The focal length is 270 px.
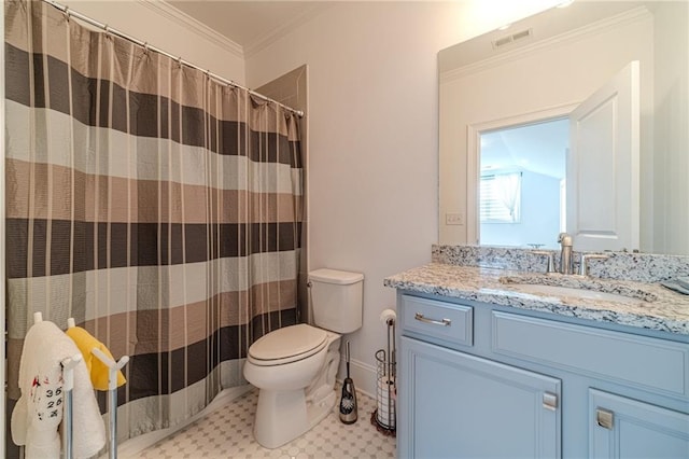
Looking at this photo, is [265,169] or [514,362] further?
[265,169]

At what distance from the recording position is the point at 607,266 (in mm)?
1026

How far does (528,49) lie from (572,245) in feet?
2.78

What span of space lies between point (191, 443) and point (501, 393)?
1398 millimetres

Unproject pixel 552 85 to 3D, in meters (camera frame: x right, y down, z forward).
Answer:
(0.86, -0.60, 1.14)

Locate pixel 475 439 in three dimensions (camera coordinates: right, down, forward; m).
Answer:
(0.42, 0.67, 0.87)

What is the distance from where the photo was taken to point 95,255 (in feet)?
3.65

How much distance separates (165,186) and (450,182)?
1352 millimetres

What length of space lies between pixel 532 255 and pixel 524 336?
520 millimetres

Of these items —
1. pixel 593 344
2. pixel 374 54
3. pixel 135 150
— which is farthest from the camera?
pixel 374 54

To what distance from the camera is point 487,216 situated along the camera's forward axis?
1297 millimetres

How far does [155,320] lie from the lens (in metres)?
1.25

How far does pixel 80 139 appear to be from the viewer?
1.08 metres

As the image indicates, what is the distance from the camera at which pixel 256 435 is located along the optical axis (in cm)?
132

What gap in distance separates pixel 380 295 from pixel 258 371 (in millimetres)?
747

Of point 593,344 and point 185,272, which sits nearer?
point 593,344

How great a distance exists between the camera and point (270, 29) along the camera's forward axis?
6.64ft

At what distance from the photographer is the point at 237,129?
5.18 feet

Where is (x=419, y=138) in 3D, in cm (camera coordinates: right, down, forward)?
(39, -48, 145)

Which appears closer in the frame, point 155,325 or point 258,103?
point 155,325

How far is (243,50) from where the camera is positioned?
2.27 m

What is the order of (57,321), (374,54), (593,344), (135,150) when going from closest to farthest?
(593,344) → (57,321) → (135,150) → (374,54)

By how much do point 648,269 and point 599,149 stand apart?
0.47m
